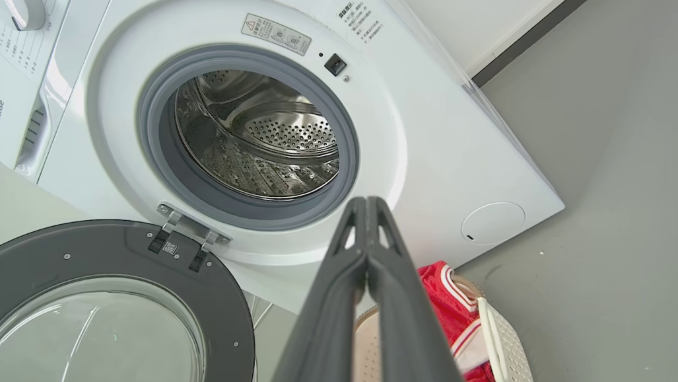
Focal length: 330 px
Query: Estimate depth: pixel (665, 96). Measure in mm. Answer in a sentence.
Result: The estimated depth of pixel (665, 96) from the camera is 539 mm.
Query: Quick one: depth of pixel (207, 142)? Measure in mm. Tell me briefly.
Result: The picture puts pixel (207, 142) at a depth of 812 mm.
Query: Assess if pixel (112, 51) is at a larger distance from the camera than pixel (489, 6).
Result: no
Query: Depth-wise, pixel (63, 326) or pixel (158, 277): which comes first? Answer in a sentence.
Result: In this photo, of pixel (63, 326) and pixel (158, 277), the one closer to the camera is pixel (63, 326).
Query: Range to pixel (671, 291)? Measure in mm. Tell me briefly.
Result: The distance from the camera to pixel (671, 291) is 400 mm.
